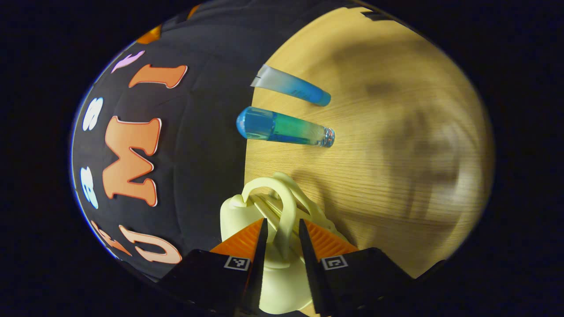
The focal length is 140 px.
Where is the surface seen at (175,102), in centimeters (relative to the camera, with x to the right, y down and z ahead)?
(-46.6, -28.9, 44.3)

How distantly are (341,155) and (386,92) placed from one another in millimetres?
138

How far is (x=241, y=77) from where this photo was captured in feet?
2.059

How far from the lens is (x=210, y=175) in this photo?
56.6 centimetres

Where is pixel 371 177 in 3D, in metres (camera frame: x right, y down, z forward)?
(0.123, 0.027, 0.165)

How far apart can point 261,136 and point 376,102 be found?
0.175 m

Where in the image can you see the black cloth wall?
(198, 132)

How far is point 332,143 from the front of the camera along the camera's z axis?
227 millimetres

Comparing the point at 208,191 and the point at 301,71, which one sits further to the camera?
the point at 208,191

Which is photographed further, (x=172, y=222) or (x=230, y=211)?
(x=172, y=222)

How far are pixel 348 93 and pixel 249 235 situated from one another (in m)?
0.269

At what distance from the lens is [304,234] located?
111 millimetres

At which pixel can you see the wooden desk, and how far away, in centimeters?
(396, 154), 13.4 centimeters

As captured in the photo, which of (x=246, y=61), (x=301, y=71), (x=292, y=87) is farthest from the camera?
(x=246, y=61)

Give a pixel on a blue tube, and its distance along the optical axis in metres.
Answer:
(291,86), 0.194 metres

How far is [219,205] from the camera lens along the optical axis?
584 mm

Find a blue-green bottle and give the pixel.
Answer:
(286, 127)

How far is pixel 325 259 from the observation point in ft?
0.207

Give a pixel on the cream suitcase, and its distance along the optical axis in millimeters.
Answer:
(282, 264), 105 millimeters

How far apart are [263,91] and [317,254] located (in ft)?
2.078

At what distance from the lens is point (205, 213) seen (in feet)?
1.766

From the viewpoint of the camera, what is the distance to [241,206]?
0.221 meters
